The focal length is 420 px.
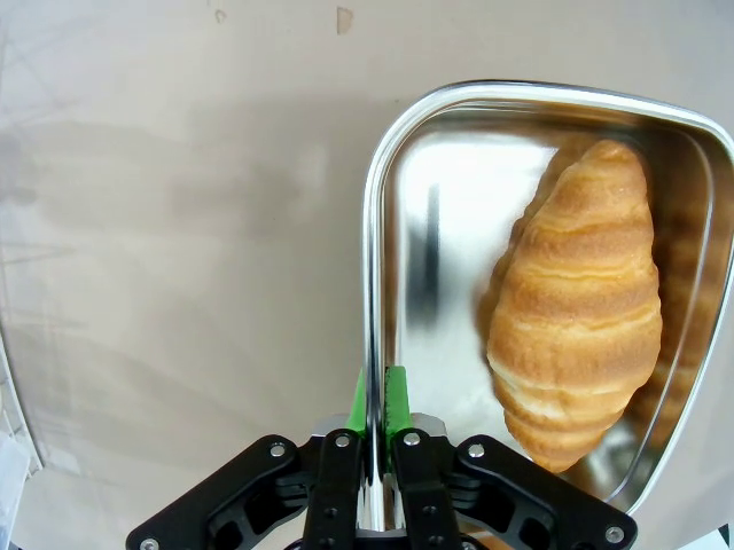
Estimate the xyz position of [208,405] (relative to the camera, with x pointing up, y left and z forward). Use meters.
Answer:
(-0.067, 0.082, 0.196)

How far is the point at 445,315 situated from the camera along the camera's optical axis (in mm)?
176

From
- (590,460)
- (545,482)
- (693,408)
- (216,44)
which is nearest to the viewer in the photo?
(545,482)

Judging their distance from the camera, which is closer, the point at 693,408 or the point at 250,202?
the point at 250,202

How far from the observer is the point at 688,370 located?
0.146 m

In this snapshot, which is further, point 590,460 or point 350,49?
point 590,460

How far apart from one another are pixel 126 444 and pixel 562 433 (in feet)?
0.756

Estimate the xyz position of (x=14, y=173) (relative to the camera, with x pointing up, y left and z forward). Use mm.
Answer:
(55, 191, 161)

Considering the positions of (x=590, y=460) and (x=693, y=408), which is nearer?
(x=590, y=460)

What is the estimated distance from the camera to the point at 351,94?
16.1cm

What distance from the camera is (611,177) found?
133mm

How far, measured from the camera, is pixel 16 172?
161 mm

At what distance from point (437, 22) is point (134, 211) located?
0.159 meters

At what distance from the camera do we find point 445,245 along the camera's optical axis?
16.7 cm

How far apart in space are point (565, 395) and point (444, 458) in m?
0.065

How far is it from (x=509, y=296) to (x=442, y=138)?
6.6cm

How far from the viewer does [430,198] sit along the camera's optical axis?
0.528ft

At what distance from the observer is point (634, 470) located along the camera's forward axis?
0.169 meters

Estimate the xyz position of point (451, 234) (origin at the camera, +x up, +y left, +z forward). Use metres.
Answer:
(0.017, -0.034, 0.165)

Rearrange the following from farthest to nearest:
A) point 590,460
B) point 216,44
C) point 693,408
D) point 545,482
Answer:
point 693,408
point 590,460
point 216,44
point 545,482

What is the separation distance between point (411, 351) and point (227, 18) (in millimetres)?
169

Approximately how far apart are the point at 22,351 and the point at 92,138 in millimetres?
139

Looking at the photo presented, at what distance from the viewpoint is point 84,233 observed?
17.1 cm
